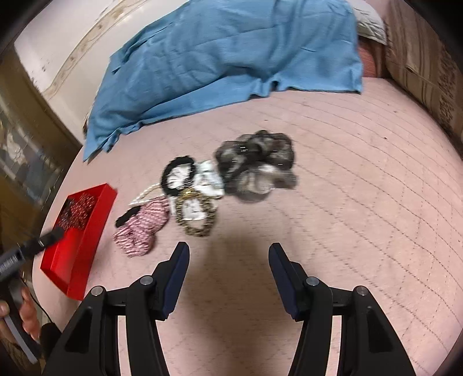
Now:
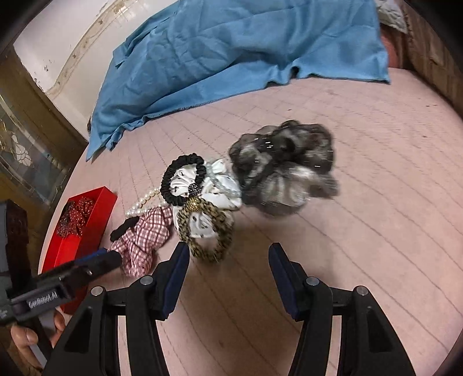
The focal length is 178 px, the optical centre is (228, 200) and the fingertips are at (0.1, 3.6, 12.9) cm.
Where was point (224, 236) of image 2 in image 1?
[209, 217]
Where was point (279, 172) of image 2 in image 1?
[251, 169]
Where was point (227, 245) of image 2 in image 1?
[212, 224]
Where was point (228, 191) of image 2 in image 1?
[213, 183]
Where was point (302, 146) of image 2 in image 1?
[267, 149]
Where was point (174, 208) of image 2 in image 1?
[170, 198]
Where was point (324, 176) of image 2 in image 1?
[286, 172]
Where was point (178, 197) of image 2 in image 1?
[173, 190]
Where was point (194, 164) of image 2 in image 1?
[187, 164]
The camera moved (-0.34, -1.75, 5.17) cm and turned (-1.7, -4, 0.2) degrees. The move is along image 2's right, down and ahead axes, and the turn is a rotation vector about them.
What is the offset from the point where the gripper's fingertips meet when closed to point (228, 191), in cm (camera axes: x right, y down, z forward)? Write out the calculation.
In image 1: (213, 183)
Lens distortion: small
Corrected for the turn = (213, 183) rotated by (1.7, 4, -0.2) degrees = (225, 178)
Shift in y = 178 - 191 = -13 px
Pixels from centre = 178 - 200 = -22 px
Depth = (focal length * move down - pixels from centre * move ahead) / shift = (178 * (-1.75) - (-22) * 5.17) / (-13) = (-311.5 - (-113.74)) / (-13) = -197.76 / (-13) = 15.2 cm
Right of the camera = (x - centre x) * depth / focal length = (228 - 228) * 15.2 / 178 = 0.0 cm
Down from the camera = (y - centre y) * depth / focal length = (191 - 200) * 15.2 / 178 = -0.8 cm
From the fingertips = (right, down, depth) - fingertips = (0.0, -0.8, 15.2) - (0.1, 3.6, 12.9) = (-0.1, -4.4, 2.3) cm
Between the fingers? no
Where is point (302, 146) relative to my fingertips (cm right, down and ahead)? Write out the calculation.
In image 1: (267, 149)
Lens distortion: too large to triangulate
Depth by eye: about 13.3 cm
Right of the camera: about 6.1 cm
Down from the camera: about -4.4 cm
From the fingertips = (right, down, depth) - fingertips = (6.1, -4.4, 13.3) - (0.1, 3.6, 12.9) = (6.0, -8.0, 0.4) cm
Between the fingers? no
